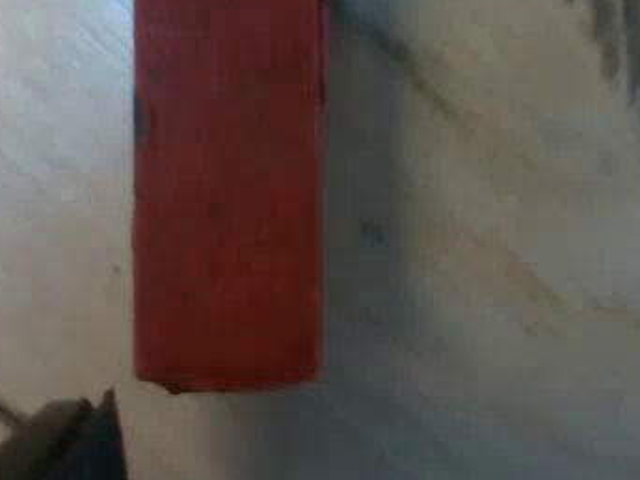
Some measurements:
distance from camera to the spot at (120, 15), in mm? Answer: 136 mm.
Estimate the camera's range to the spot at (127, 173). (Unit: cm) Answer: 14.1 cm.
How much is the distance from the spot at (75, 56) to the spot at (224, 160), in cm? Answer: 3.5 cm.
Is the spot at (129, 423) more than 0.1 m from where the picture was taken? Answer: Yes.
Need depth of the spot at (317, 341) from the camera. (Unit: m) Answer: 0.117 m.
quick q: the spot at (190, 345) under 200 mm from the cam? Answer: Yes.
